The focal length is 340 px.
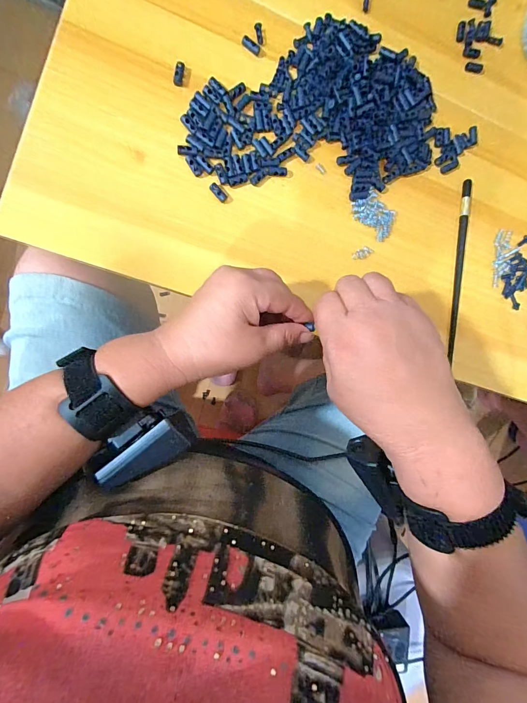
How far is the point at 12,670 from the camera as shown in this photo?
124mm

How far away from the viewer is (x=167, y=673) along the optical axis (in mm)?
140

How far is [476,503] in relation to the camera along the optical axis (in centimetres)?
19.8

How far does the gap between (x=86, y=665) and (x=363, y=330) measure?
0.201 metres

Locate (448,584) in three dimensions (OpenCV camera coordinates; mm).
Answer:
(119, 150, 218)

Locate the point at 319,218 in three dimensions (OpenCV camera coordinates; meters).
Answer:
(0.057, -0.134, 0.342)

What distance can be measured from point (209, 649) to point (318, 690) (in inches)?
2.13

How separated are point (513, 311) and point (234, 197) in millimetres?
333

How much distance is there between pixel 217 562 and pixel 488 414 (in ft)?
3.173

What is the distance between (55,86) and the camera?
0.289m

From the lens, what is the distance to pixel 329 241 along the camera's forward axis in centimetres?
34.4

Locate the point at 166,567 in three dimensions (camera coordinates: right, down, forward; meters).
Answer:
(-0.053, 0.117, 0.184)

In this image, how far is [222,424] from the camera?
79.3 cm

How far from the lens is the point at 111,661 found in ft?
0.444

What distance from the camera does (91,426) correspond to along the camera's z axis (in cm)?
21.4

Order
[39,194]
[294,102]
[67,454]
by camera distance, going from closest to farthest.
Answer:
[67,454] → [39,194] → [294,102]

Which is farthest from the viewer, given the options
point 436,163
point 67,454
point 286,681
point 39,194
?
point 436,163

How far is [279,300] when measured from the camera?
24.7 centimetres

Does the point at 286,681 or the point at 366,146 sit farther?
the point at 366,146

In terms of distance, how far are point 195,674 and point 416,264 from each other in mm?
373

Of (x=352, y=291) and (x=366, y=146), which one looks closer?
(x=352, y=291)

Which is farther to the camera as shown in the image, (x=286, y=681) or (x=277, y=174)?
(x=277, y=174)

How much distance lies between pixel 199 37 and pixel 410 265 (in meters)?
0.296
